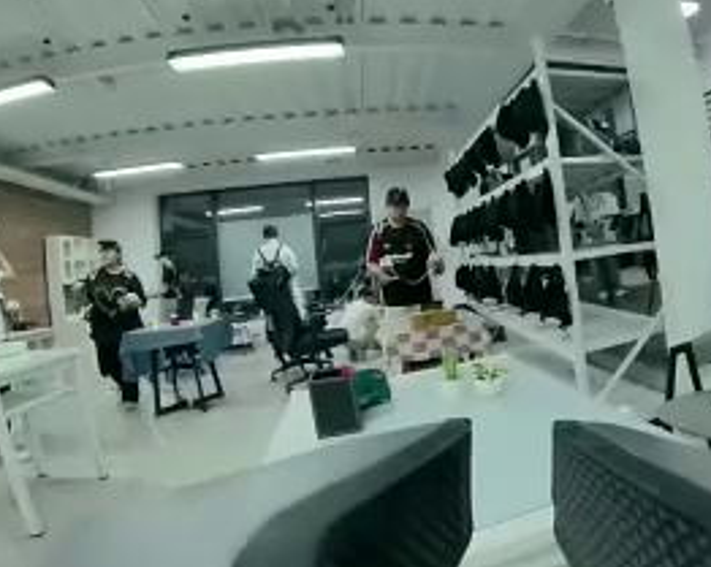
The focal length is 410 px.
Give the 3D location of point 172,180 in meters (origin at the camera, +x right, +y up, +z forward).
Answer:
(-2.344, 1.220, 5.250)

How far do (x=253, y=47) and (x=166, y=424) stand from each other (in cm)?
287.3

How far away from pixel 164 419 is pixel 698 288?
12.856ft

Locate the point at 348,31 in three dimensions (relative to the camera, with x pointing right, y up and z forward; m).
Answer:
(-0.154, 1.824, 2.765)

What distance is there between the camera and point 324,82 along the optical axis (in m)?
3.825

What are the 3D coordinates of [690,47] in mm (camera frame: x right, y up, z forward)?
(1369, 1033, 1167)

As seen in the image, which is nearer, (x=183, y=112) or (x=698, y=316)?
(x=698, y=316)

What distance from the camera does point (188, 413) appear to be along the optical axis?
365.5 centimetres

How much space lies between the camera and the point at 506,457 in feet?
1.998

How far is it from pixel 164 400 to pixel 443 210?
3663 millimetres

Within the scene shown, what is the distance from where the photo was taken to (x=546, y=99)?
1.431 m

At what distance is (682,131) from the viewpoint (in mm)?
1217

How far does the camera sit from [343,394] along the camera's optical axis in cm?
81.7

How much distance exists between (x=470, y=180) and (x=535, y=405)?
2.272 metres

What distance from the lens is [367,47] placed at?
2774mm

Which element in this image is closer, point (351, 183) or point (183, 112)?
point (183, 112)

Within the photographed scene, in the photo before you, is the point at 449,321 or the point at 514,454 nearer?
the point at 514,454

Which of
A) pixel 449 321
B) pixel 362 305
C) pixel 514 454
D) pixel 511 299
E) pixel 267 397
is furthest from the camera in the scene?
pixel 362 305

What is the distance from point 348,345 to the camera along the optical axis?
188.86 inches

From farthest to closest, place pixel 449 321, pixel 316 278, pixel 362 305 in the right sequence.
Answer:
pixel 316 278 → pixel 362 305 → pixel 449 321

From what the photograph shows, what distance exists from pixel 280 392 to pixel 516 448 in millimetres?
3541

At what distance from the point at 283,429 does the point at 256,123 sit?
14.739 feet

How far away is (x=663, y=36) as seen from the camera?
1200mm
